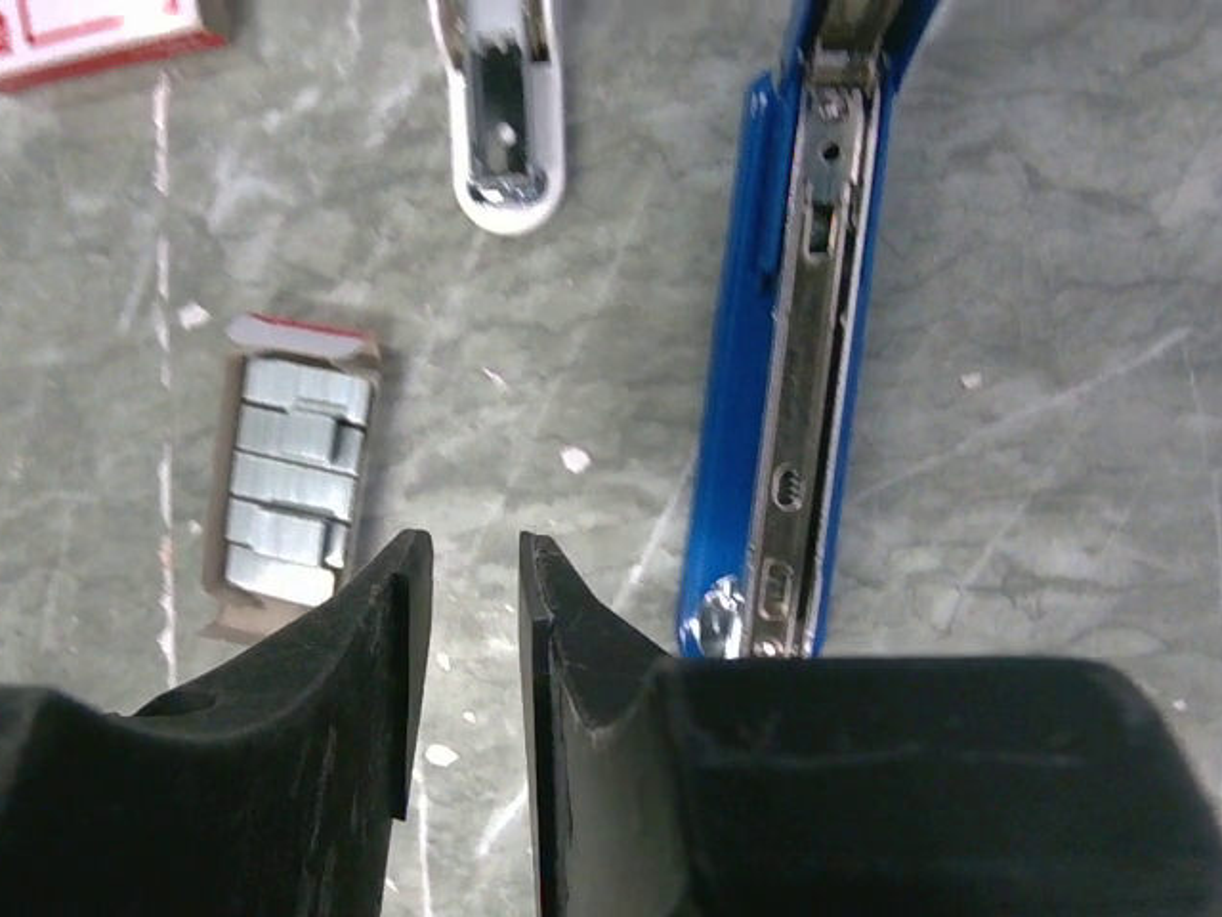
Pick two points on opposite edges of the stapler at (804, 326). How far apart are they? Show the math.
Real size ≈ 3.4 cm
Endpoints: (716, 310), (862, 337)
Apparent size = sqrt((862 - 716)^2 + (337 - 310)^2) = 148 px
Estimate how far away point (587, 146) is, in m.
0.20
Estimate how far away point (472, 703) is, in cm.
23.4
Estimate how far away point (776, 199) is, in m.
0.18
